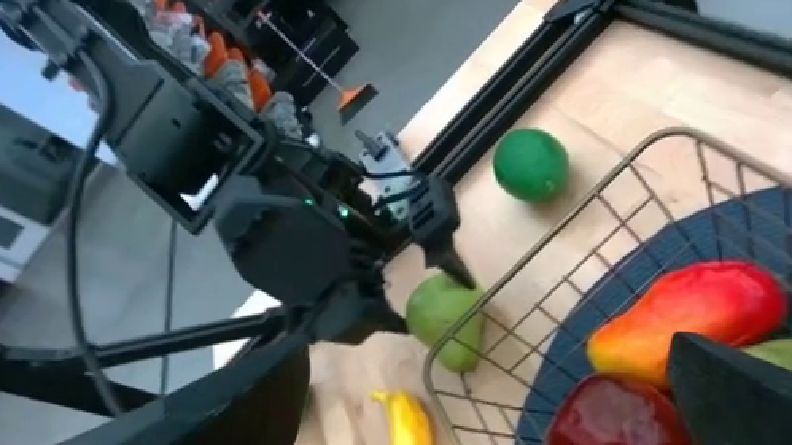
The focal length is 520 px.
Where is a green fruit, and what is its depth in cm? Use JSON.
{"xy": [528, 159], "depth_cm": 46.5}
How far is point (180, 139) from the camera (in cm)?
31.9
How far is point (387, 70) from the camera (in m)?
2.887
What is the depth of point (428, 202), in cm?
38.6
